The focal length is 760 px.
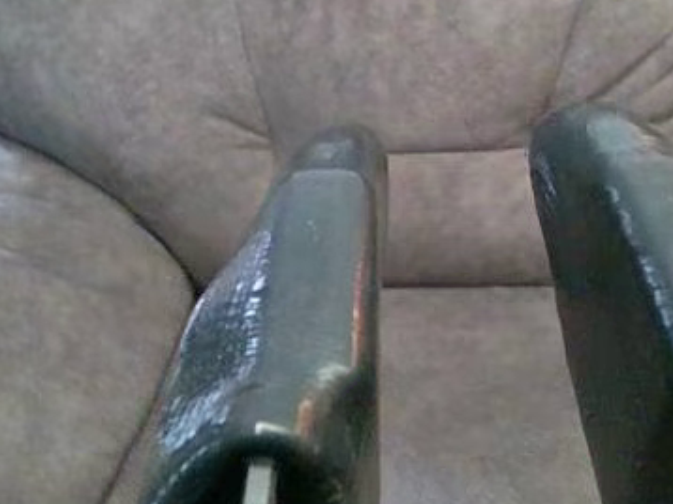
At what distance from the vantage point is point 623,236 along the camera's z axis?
67 millimetres

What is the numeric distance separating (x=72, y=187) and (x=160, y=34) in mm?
153

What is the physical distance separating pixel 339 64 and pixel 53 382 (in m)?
0.33

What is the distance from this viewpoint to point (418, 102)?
0.63 meters

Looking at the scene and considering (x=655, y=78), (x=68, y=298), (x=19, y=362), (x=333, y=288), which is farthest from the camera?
(x=655, y=78)

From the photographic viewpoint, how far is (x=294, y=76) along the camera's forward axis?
0.62 m

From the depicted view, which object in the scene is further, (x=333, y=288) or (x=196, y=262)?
(x=196, y=262)

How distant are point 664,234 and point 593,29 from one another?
616mm

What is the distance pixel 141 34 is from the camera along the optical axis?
2.032 ft

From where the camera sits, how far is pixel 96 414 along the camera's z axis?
0.52m

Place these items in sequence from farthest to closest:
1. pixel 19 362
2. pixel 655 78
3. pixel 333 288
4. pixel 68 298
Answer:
pixel 655 78
pixel 68 298
pixel 19 362
pixel 333 288

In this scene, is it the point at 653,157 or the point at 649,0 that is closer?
the point at 653,157

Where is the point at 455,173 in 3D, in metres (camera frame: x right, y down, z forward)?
(0.101, -0.068, 0.642)

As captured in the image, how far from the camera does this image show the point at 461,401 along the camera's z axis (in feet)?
1.78

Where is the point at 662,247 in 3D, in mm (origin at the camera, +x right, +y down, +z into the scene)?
(28, 0, 64)

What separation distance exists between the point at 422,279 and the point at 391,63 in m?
0.19

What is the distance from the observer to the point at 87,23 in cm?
62.0

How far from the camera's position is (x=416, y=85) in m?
0.62

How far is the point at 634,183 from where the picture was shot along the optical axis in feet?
0.23

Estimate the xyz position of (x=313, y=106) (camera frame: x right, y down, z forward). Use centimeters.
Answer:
(-2.0, -12.4, 63.0)

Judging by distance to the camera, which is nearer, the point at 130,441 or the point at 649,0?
the point at 130,441

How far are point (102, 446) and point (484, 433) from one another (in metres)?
0.25

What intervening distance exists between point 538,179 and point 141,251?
1.943ft
